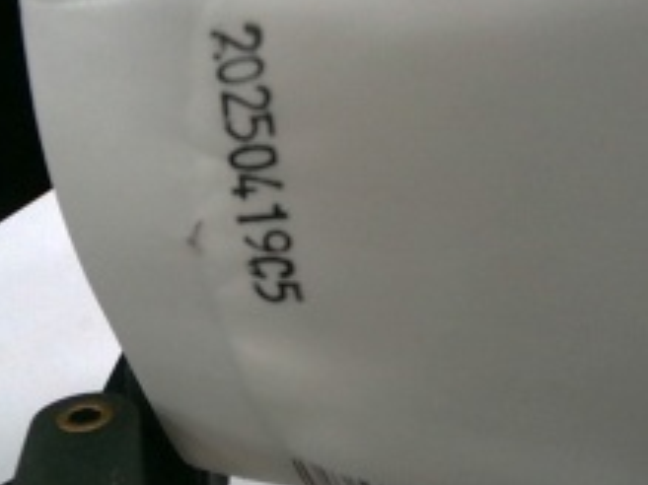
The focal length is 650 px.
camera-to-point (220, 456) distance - 0.075 m.
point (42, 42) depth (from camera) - 0.062 m.
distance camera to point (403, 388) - 0.063 m.
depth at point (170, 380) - 0.071 m.
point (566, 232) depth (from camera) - 0.054 m.
